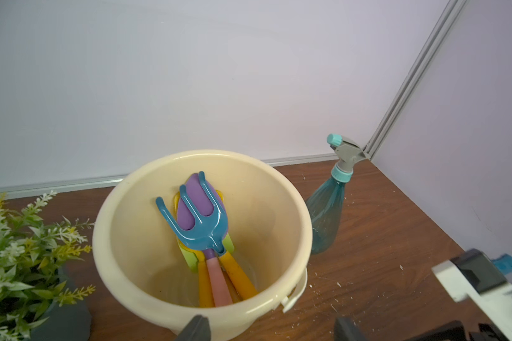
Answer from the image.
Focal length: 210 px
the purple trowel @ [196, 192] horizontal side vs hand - Left
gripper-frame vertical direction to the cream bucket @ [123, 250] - Down
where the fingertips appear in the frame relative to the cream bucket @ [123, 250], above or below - Below
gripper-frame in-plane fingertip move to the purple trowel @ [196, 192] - 9.9 cm to the left / 3.9 cm down
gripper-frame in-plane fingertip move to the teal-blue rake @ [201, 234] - 9.1 cm to the left / 8.4 cm down
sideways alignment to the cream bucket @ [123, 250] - 13.7 cm to the left
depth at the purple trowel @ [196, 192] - 29.2 cm
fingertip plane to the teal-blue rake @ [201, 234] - 17.3 cm
